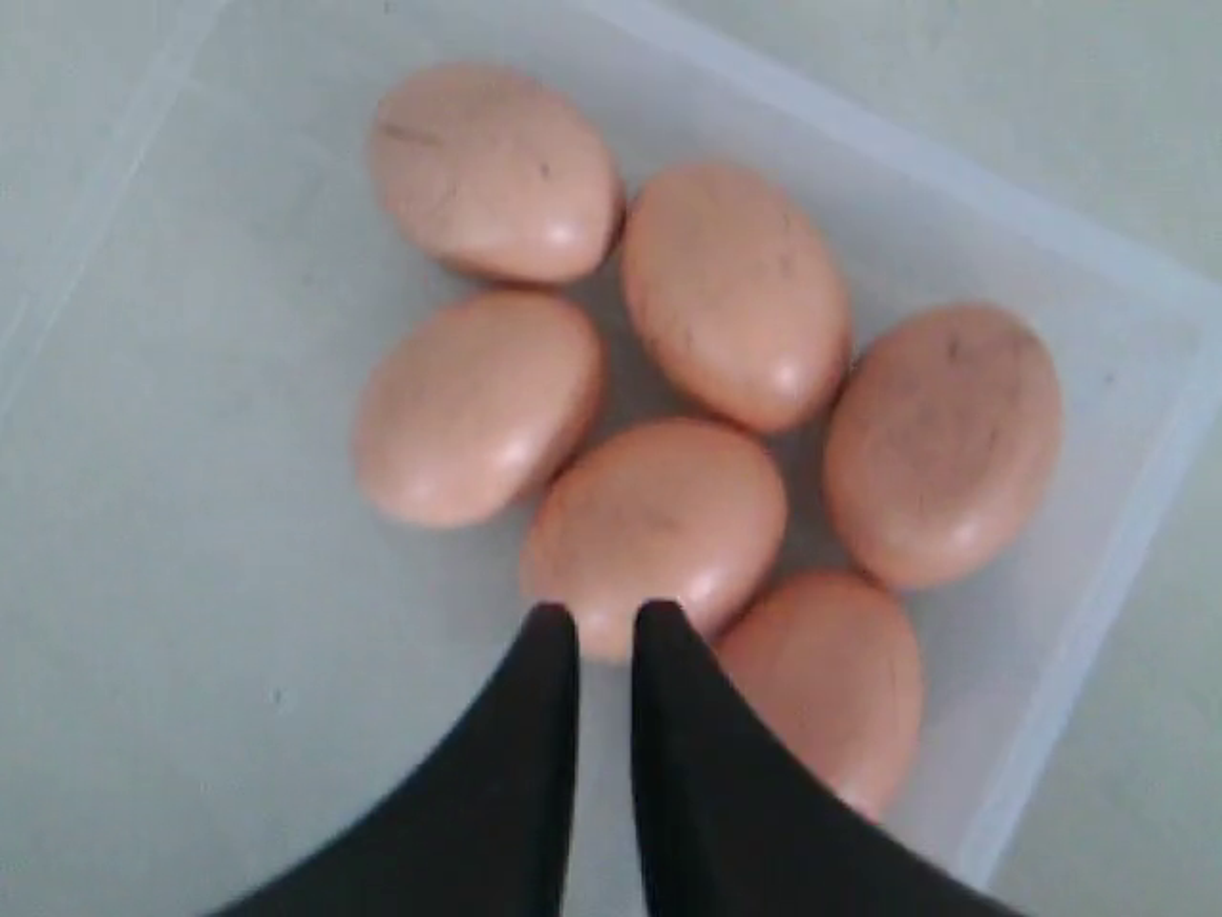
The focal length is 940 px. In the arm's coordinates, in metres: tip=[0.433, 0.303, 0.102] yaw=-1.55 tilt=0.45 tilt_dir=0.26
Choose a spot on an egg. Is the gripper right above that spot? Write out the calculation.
Egg: at (653, 533)
Spot straight below the gripper: (632, 613)
Offset right in the image ≈ 0.004 m
Offset up in the image ≈ 0.016 m
Image right, in the arm's axes = (cos(yaw), sin(yaw)) = (cos(-1.55), sin(-1.55)) = (0.021, -1.000)
Image up, in the arm's axes = (-sin(yaw), cos(yaw)) = (1.000, 0.021)
Move = offset right × image right + offset up × image up = 0.004 × (0.021, -1.000) + 0.016 × (1.000, 0.021) = (0.016, -0.004) m
Target = tip + move = (0.433, 0.303) + (0.016, -0.004) = (0.449, 0.299) m
Length of the move = √(0.016² + (-0.004)²) = 0.016 m
Lined up (within 0.02 m)? 0.016 < 0.02, so yes
